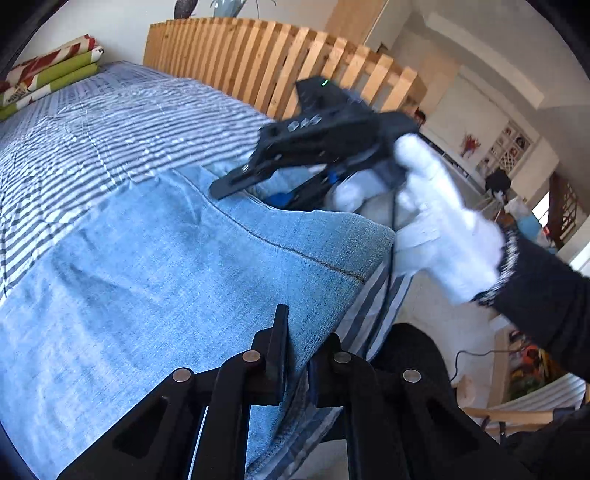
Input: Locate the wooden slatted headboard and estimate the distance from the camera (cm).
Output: (295,55), 45.5 centimetres
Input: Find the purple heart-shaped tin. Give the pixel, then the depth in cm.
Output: Not found.
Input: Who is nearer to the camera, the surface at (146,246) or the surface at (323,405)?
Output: The surface at (323,405).
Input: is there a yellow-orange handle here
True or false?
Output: False.
